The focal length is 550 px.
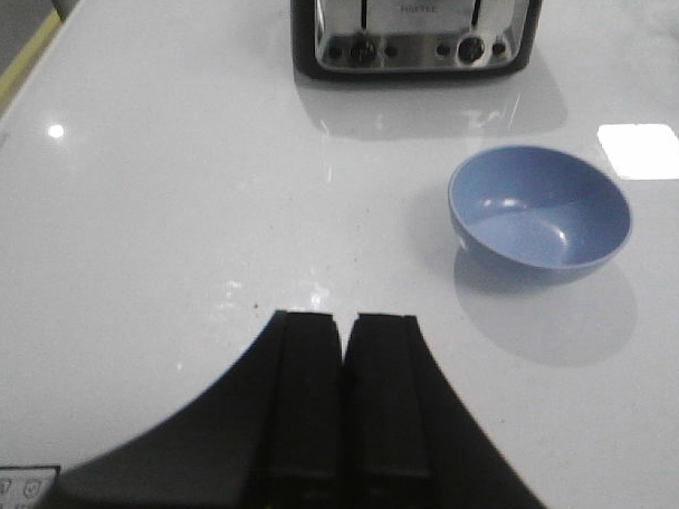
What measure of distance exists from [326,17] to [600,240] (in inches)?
13.38

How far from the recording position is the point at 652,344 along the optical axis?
1.293 ft

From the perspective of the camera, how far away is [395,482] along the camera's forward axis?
0.236ft

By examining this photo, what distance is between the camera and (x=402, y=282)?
43.3 centimetres

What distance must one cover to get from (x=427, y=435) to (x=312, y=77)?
0.567m

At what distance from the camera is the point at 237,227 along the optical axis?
47.6 cm

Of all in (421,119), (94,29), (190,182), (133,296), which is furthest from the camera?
(94,29)

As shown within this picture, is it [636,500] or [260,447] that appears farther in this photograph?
[636,500]

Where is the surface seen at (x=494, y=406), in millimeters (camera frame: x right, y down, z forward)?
(102, 100, 367)

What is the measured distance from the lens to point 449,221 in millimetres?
476

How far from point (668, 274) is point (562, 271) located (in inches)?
4.84

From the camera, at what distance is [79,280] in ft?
1.452

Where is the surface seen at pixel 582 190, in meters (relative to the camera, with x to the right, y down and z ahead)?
(0.198, -0.053, 0.445)

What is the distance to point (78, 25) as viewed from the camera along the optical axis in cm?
71.6

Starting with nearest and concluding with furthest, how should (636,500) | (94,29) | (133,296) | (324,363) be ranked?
1. (324,363)
2. (636,500)
3. (133,296)
4. (94,29)

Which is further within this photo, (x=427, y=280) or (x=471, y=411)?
(x=427, y=280)

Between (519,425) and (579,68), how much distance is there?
446mm

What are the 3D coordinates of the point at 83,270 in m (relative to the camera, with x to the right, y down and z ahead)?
(-0.207, 0.013, 0.448)

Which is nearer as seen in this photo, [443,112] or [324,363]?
[324,363]

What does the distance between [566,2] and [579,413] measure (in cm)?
59.2

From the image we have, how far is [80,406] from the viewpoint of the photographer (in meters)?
0.375

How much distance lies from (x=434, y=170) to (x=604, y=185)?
0.150 m

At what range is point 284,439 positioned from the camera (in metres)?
0.079
